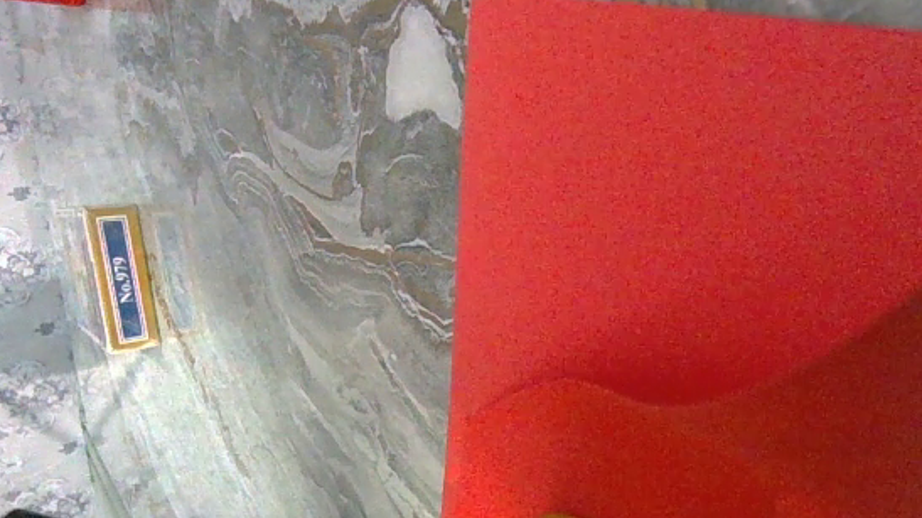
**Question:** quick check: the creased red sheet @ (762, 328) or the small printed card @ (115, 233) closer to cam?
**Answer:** The creased red sheet is nearer.

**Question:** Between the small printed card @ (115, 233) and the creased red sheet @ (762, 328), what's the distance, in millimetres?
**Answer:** About 279 mm.

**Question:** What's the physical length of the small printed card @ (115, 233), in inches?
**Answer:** My estimate is 2.3 in.

